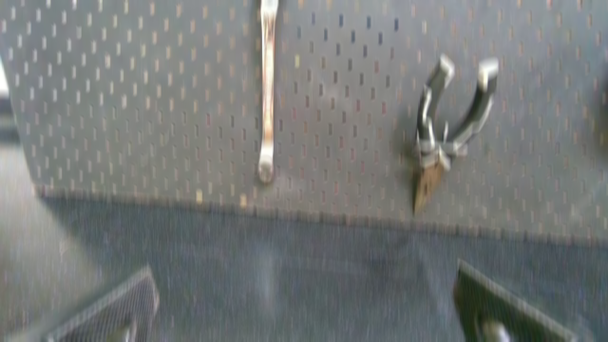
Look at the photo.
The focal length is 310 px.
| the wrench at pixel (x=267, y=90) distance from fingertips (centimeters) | 24.1 |
